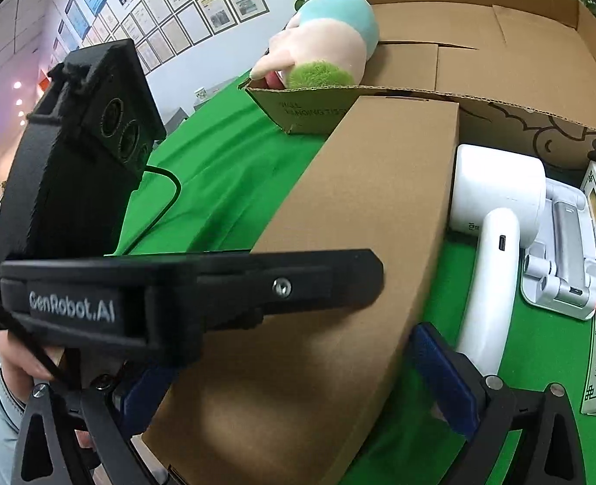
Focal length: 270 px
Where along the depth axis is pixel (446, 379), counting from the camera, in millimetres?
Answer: 68 mm
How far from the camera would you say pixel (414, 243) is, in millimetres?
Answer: 103 mm
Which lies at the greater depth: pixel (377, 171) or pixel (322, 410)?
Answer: pixel (377, 171)
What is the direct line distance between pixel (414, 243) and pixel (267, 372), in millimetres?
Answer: 77 mm
